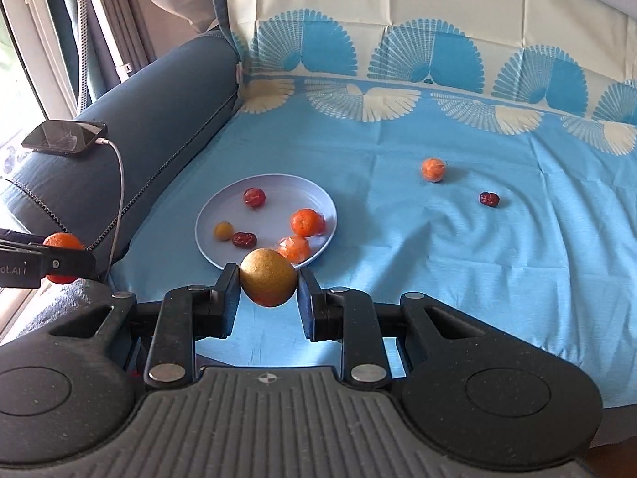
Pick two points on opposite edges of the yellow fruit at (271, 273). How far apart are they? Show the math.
True size ≈ 2.0 cm
Endpoints: (248, 296), (286, 259)
Size in pixels = √((286 − 248)² + (296 − 259)²) = 53 px
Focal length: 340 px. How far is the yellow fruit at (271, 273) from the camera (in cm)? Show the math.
Depth = focal length × true size ÷ size in pixels = 340 × 2.0 ÷ 53 = 12.8 cm
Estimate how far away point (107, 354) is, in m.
0.06
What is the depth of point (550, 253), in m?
0.34
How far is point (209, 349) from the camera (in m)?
0.36
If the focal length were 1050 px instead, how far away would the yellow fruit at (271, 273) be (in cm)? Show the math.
Depth = focal length × true size ÷ size in pixels = 1050 × 2.0 ÷ 53 = 39.6 cm
